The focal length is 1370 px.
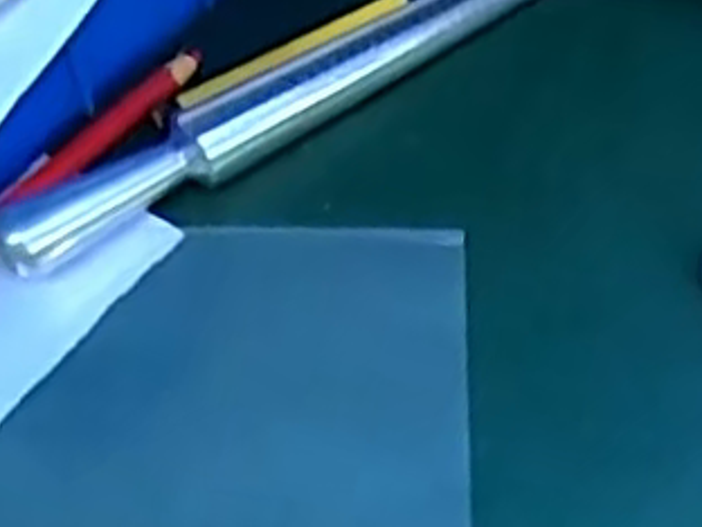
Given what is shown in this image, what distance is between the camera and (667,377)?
366mm

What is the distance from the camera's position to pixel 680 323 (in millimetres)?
376

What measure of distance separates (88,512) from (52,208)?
0.282 feet

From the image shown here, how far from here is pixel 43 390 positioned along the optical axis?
0.370 m

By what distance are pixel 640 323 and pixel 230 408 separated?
114 millimetres

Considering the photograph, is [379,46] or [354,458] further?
[379,46]

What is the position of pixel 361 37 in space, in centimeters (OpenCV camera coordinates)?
(0.3, -6.9, 41.8)

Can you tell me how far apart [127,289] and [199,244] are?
25 mm

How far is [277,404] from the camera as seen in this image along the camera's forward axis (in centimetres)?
37.1

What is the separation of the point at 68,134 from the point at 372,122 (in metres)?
0.091

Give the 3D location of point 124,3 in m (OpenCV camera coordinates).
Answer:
(-0.067, -0.077, 0.406)

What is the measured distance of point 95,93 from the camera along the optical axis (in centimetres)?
41.1

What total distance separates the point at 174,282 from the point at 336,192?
54 mm

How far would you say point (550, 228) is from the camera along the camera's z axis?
39.5 cm

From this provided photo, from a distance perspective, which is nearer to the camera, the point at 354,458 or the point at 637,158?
the point at 354,458

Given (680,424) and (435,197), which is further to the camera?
(435,197)

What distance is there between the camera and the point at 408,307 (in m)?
0.381

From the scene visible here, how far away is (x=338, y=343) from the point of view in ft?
1.248

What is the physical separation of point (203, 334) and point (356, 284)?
0.045 meters

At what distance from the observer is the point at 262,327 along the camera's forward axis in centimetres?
38.3

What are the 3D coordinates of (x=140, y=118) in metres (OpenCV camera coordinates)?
(-0.063, -0.044, 0.411)
